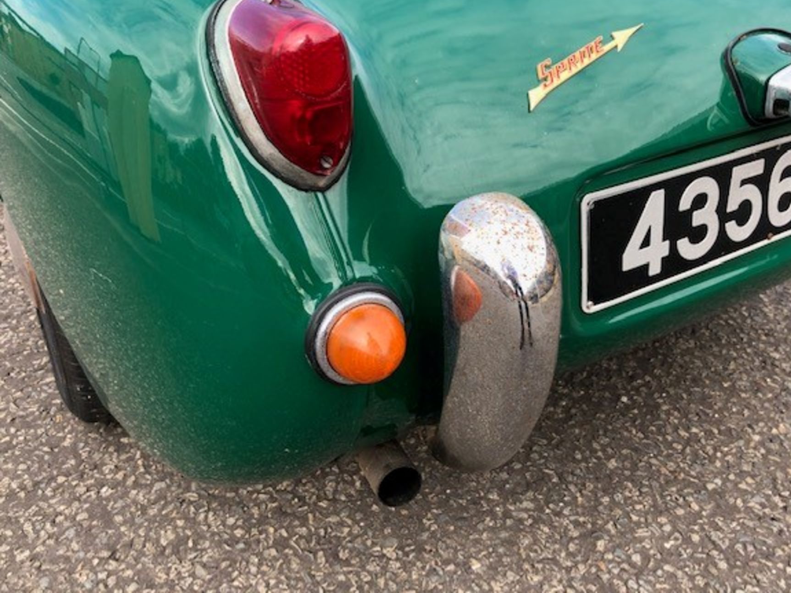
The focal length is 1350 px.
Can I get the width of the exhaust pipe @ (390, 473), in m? 0.044 m
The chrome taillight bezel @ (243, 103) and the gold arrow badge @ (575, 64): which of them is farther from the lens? The gold arrow badge
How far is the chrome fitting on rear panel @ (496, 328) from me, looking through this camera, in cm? 102.7 cm
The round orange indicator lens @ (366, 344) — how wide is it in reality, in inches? 2.3 in
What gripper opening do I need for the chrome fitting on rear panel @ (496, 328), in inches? 3.4 in
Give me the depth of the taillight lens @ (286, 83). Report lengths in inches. 38.7 in
